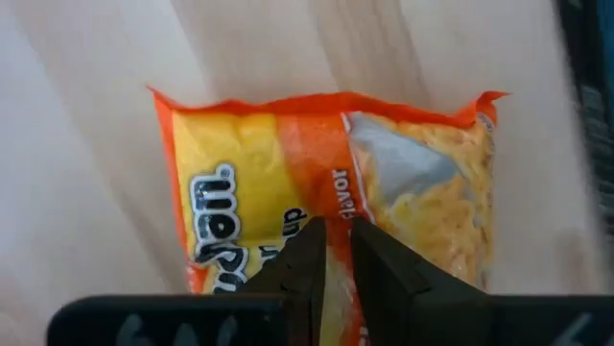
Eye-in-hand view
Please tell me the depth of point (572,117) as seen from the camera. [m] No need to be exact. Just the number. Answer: 0.14
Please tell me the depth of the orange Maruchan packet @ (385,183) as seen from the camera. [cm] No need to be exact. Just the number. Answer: 10
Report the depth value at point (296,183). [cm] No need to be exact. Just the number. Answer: 10
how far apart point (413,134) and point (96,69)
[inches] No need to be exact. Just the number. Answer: 4
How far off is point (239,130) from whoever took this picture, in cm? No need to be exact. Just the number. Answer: 9
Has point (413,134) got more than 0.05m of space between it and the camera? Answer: yes
